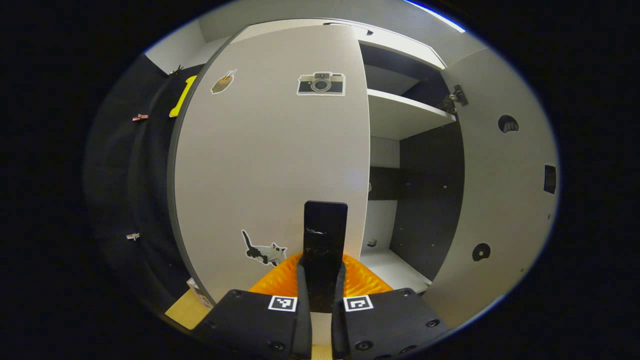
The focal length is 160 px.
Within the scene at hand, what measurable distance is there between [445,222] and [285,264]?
1.160 feet

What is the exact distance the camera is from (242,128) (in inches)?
5.60

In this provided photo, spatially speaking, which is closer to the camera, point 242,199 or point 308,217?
point 308,217

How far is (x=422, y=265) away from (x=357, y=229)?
0.35 m

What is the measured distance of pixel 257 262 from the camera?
15.2 cm

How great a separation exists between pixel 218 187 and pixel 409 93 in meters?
0.56

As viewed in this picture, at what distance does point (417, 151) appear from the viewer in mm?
405

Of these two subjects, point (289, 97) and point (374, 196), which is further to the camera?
point (374, 196)

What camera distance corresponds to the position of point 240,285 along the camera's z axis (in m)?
0.15

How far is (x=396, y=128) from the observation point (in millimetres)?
388

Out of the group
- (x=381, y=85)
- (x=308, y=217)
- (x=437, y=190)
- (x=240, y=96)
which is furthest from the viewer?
(x=381, y=85)

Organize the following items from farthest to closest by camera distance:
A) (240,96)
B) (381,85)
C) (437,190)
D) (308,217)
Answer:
(381,85)
(437,190)
(240,96)
(308,217)

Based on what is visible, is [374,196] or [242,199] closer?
[242,199]

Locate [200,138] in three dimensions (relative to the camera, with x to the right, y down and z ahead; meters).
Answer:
(-0.138, -0.057, 0.136)

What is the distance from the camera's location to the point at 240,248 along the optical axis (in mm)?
149

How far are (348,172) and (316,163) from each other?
0.03 meters

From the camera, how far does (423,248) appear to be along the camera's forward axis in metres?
0.34

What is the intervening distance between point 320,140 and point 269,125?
0.177ft

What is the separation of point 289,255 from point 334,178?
103 millimetres

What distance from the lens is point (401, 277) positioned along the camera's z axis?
1.079ft

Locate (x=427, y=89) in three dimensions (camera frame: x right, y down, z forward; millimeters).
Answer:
(281, -287, 292)

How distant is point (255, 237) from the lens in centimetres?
15.0

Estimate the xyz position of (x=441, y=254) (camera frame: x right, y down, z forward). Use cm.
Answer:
(27.8, 19.1, 26.8)
